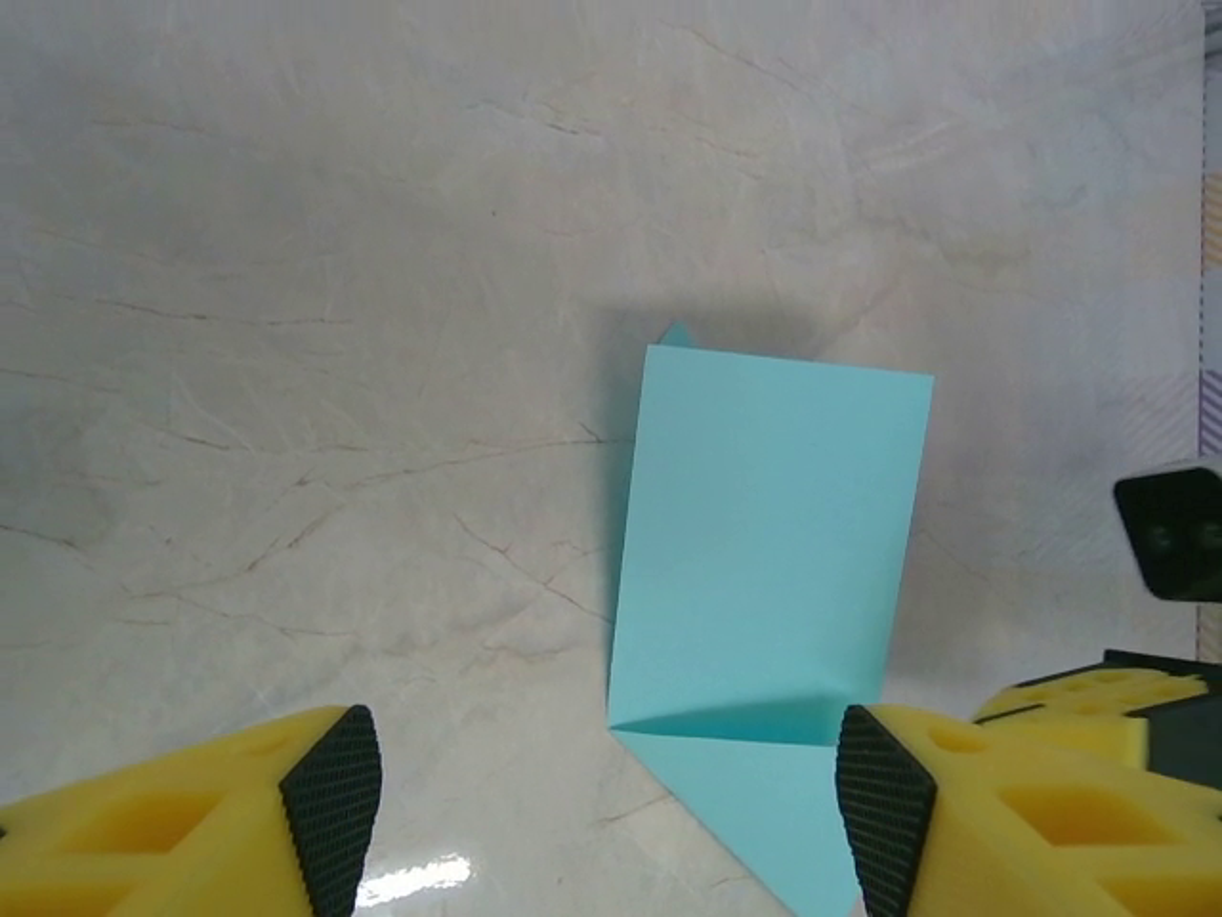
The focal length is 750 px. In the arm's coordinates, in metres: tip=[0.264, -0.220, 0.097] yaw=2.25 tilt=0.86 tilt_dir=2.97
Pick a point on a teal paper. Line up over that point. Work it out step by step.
Teal paper: pixel (774, 467)
Going straight down, the gripper lands at: (346, 656)
Offset right in the image ~ 0.104 m
Offset up in the image ~ 0.041 m
Image right, in the arm's axes = (cos(yaw), sin(yaw)) = (cos(2.25), sin(2.25)) = (-0.628, 0.778)
Image up, in the arm's axes = (-sin(yaw), cos(yaw)) = (-0.778, -0.628)
Move = offset right * image right + offset up * image up = 0.104 * (-0.628, 0.778) + 0.041 * (-0.778, -0.628) = (-0.097, 0.055) m
Target = tip + move = (0.264, -0.220) + (-0.097, 0.055) = (0.167, -0.165) m
Length of the move = sqrt((-0.097)**2 + 0.055**2) = 0.112 m
Already lined up (within 0.02 m)? 0.112 >= 0.02, so no
